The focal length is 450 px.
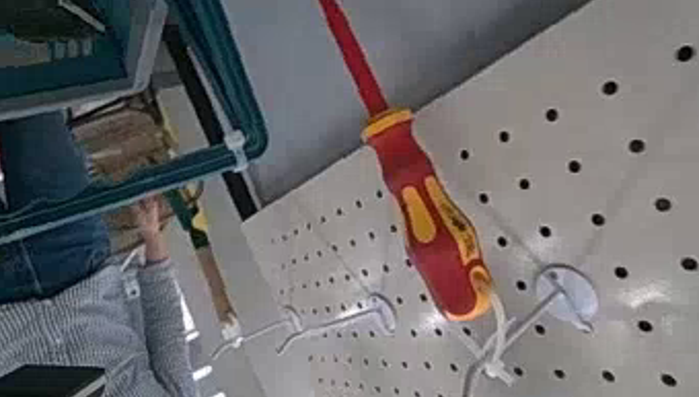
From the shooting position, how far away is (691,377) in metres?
0.22

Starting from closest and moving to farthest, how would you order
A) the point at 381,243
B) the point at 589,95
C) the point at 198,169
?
the point at 198,169 < the point at 589,95 < the point at 381,243

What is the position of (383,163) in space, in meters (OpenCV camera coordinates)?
(0.015, -0.016, 0.206)

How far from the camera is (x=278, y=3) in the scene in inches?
16.69

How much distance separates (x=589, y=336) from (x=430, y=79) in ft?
0.62

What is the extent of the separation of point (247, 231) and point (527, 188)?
377mm

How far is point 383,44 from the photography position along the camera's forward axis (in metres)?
0.34

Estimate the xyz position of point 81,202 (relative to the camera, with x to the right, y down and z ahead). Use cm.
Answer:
(-11.4, 0.2, 18.2)

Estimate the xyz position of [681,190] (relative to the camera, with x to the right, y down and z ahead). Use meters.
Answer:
(0.144, -0.003, 0.202)

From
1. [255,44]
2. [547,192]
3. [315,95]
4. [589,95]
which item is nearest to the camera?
[589,95]

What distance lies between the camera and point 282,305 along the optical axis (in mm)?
541

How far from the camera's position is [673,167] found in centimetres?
20.2

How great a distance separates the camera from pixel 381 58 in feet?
1.14

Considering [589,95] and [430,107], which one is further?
[430,107]

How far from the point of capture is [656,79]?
198mm

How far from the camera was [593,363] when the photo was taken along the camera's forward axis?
255mm

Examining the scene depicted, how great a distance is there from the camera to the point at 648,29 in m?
0.20

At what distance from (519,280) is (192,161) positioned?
202 millimetres

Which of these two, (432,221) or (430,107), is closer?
(432,221)

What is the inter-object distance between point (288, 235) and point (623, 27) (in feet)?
1.15

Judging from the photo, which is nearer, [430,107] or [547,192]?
[547,192]

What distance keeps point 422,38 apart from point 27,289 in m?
0.78

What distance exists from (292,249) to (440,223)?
0.31 meters
